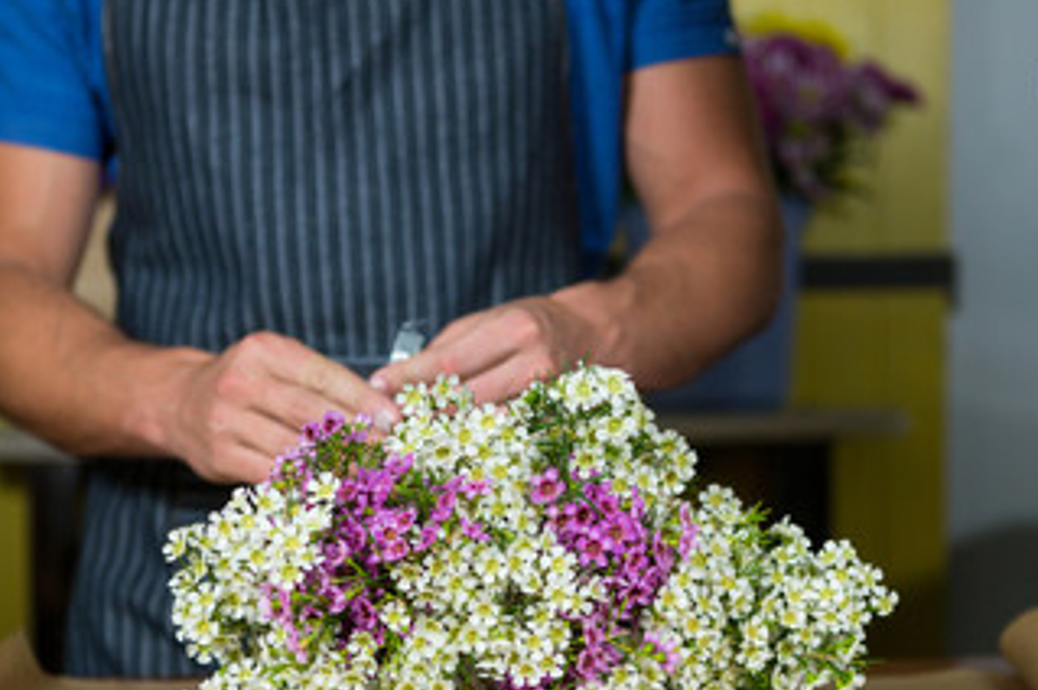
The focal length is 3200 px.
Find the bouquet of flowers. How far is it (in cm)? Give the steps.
Location: (499, 623)
Opposite edges: (180, 636), (889, 597)
Span in pixels = sqrt((889 - 180)**2 + (636 - 597)**2) = 710 px
True span ~ 34.9 cm
Distance from the camera = focal length * true span / span in pixels = 3200 * 34.9 / 710 = 157.3 cm
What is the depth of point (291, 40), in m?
2.318
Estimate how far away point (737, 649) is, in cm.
161.6
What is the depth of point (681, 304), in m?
2.253
